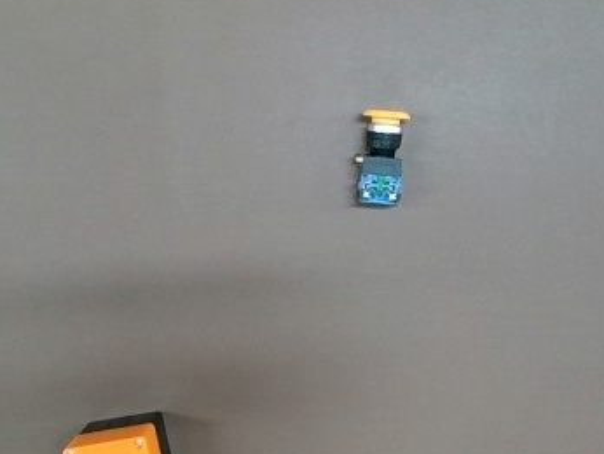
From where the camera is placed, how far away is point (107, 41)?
22.77 inches

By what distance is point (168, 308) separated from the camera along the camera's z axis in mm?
597

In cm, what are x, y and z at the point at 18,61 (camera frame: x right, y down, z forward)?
(-23.9, -13.8, 58.2)

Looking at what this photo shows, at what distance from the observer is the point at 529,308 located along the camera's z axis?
58.9cm

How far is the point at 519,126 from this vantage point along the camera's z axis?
57.6cm

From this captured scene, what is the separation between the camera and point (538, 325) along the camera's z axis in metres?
0.590

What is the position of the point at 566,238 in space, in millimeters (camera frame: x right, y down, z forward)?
(229, 10, 583)

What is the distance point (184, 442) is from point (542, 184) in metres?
0.392

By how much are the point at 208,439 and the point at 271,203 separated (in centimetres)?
22.3

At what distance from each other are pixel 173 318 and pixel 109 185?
128 mm

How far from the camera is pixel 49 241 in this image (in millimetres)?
594

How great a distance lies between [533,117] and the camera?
57.5cm

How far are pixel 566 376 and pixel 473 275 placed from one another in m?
0.127

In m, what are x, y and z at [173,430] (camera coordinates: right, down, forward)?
(-0.117, 0.187, 0.606)

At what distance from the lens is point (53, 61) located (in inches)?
22.88

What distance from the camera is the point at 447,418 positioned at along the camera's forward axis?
59.9cm

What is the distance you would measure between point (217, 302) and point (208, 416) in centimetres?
10.6

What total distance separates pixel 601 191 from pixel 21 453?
570 millimetres
